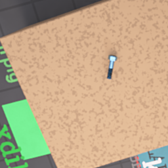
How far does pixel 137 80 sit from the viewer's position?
27.3 cm

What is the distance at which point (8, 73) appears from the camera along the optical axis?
372 millimetres

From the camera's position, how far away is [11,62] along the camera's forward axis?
10.96 inches

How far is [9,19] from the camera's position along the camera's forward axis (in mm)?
357

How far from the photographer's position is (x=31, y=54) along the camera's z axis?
27.5 cm

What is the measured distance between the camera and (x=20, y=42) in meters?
0.273

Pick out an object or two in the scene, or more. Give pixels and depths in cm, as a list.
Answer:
- bolt [111,65]: 26.7 cm
- box [145,82]: 27.3 cm
